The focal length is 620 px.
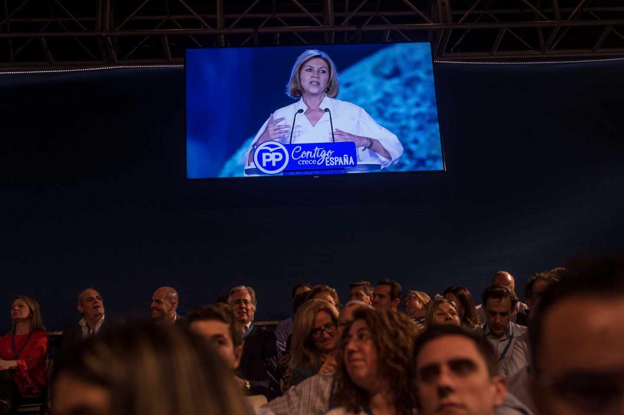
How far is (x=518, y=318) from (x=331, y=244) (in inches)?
108

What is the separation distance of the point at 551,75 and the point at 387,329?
6.21 metres

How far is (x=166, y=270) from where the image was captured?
685 cm

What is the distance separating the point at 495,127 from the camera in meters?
7.36

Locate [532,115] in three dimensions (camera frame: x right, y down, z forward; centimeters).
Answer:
(265, -111, 742)

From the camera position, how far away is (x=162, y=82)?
24.1 feet

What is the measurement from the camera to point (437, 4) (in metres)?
6.68

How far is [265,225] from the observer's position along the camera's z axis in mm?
7012

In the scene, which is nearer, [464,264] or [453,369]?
[453,369]

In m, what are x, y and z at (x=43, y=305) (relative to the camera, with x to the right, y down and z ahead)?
(-2.92, 1.07, 6.70)

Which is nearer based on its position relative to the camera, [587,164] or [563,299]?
[563,299]

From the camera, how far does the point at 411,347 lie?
2281 mm

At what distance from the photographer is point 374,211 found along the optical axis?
7.07m

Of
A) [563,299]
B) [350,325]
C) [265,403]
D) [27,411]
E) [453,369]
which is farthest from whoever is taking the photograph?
[27,411]

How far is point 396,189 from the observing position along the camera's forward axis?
713cm

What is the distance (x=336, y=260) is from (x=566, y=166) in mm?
2983

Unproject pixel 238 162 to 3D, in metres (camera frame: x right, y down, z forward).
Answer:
(-0.74, -0.45, 6.25)

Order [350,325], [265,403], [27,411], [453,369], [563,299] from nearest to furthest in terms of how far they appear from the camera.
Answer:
[563,299] < [453,369] < [350,325] < [265,403] < [27,411]

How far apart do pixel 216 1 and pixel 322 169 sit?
8.00 ft

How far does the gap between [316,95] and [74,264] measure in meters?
3.23

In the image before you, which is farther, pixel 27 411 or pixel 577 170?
pixel 577 170

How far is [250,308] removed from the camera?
4715 mm

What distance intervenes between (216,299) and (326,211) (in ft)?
5.20
